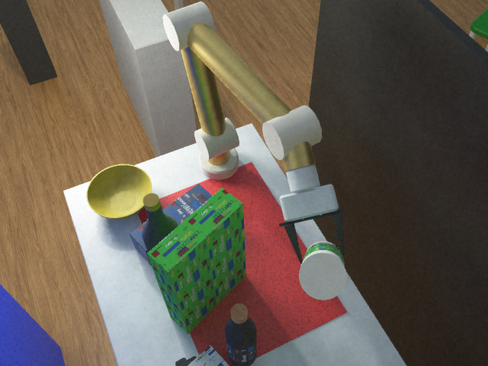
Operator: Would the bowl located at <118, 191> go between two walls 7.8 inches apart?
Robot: yes
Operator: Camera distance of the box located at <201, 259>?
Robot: 36.9 inches
